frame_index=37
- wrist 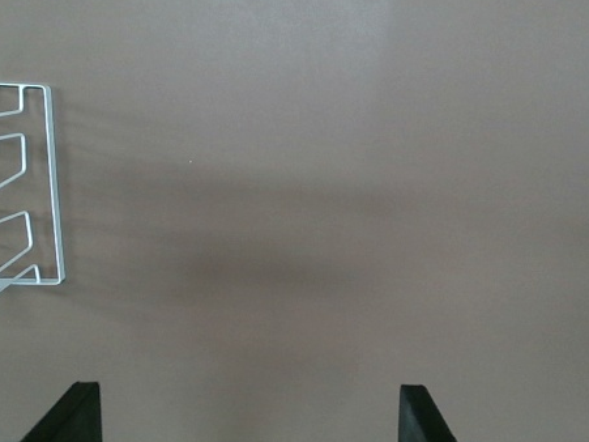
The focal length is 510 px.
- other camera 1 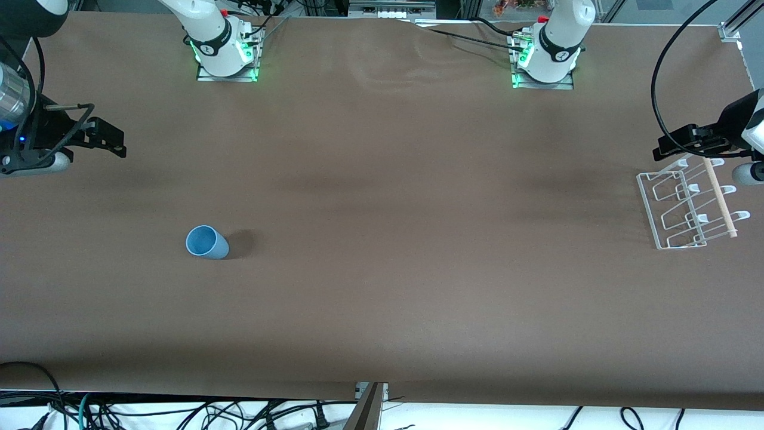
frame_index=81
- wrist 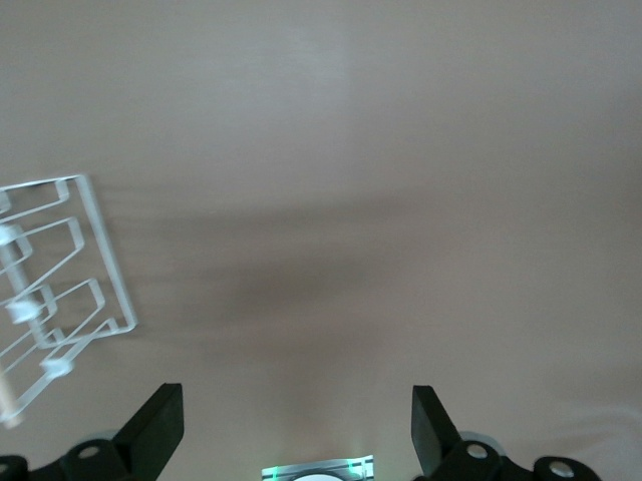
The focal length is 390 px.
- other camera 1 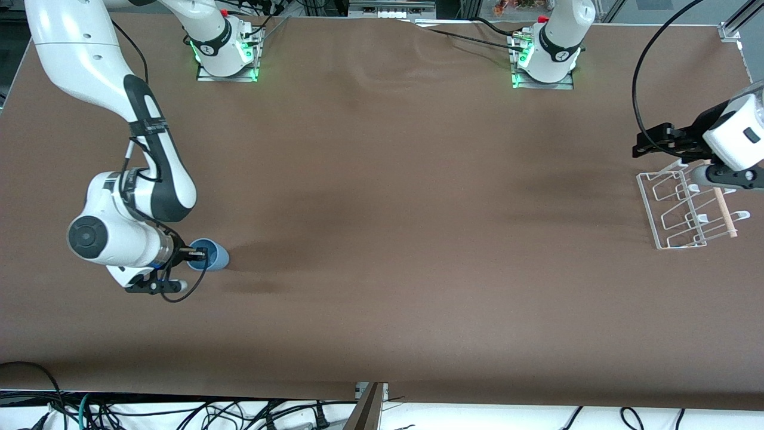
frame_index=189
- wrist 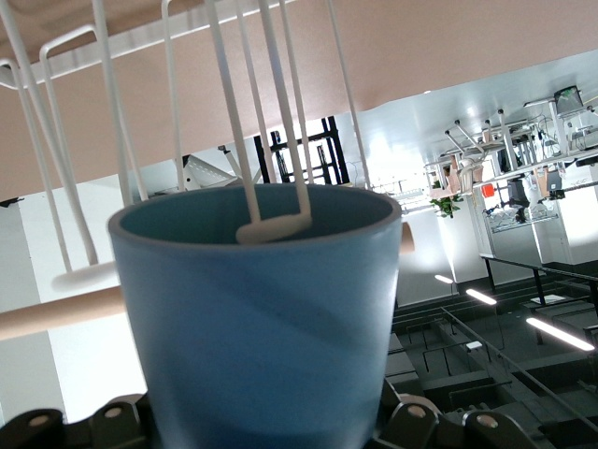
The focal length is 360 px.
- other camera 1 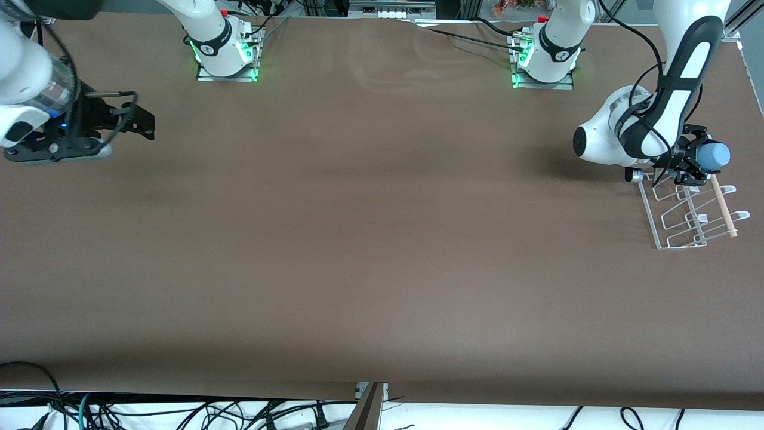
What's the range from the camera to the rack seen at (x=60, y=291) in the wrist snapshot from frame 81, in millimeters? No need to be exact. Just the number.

543

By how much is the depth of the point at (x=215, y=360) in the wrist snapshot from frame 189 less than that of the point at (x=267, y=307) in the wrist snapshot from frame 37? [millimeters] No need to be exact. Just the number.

534

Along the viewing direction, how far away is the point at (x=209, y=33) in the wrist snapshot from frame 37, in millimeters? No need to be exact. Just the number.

518

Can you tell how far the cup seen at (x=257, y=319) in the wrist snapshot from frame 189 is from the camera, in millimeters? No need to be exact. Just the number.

75

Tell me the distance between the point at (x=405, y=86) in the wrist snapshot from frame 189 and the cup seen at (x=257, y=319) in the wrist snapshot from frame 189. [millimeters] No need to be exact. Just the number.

461

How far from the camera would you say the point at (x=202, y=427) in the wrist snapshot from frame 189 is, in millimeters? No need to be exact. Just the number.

86

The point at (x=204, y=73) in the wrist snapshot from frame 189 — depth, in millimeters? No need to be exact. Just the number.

309

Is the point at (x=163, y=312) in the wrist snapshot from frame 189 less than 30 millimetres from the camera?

No.

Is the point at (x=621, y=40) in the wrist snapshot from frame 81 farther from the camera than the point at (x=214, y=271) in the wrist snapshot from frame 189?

Yes.

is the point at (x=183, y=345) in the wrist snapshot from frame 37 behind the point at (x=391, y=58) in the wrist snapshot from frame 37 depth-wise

Yes.

